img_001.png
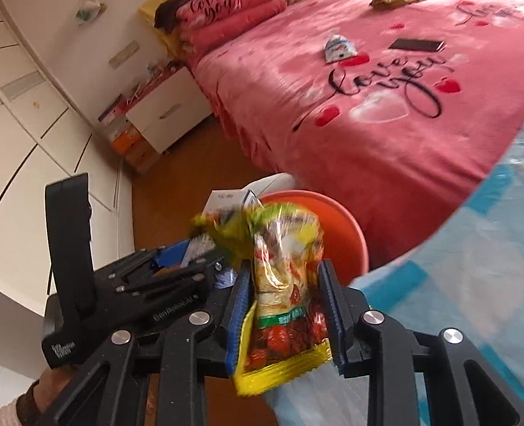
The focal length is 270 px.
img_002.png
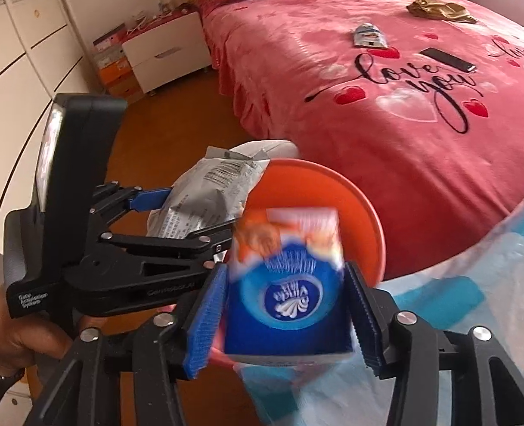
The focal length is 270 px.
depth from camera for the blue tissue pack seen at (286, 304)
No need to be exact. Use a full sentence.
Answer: The photo places the blue tissue pack seen at (286, 304) at a depth of 0.10 metres.
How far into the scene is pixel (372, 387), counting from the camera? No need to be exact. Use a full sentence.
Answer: As far as I can tell, pixel (372, 387) is 0.10 metres from the camera.
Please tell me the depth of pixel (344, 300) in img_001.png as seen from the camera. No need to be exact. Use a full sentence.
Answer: Looking through the camera, pixel (344, 300) in img_001.png is about 0.09 metres away.
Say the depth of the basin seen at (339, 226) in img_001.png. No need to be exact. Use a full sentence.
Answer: The basin seen at (339, 226) in img_001.png appears at a camera distance of 0.29 metres.
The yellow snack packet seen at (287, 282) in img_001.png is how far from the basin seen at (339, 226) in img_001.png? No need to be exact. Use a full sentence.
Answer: The Euclidean distance from the basin seen at (339, 226) in img_001.png to the yellow snack packet seen at (287, 282) in img_001.png measures 0.21 metres.
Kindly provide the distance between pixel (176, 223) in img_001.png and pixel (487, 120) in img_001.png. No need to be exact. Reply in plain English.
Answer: Straight-line distance, pixel (176, 223) in img_001.png to pixel (487, 120) in img_001.png: 1.31 metres.
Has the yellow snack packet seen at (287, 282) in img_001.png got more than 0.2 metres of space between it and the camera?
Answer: no
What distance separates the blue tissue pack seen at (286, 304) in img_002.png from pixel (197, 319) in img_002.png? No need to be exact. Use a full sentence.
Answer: A straight line from the blue tissue pack seen at (286, 304) in img_002.png to pixel (197, 319) in img_002.png would be 0.04 metres long.
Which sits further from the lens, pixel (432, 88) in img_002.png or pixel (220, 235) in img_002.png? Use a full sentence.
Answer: Given pixel (220, 235) in img_002.png and pixel (432, 88) in img_002.png, the farther one from the lens is pixel (432, 88) in img_002.png.
